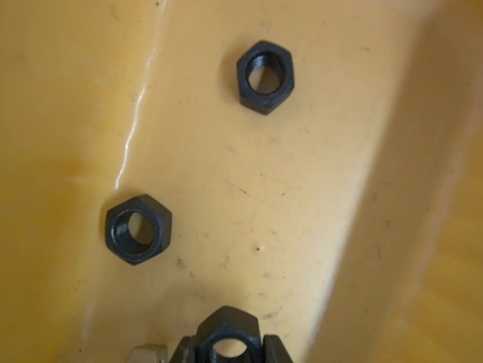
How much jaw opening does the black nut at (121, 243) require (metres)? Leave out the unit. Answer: 0.028
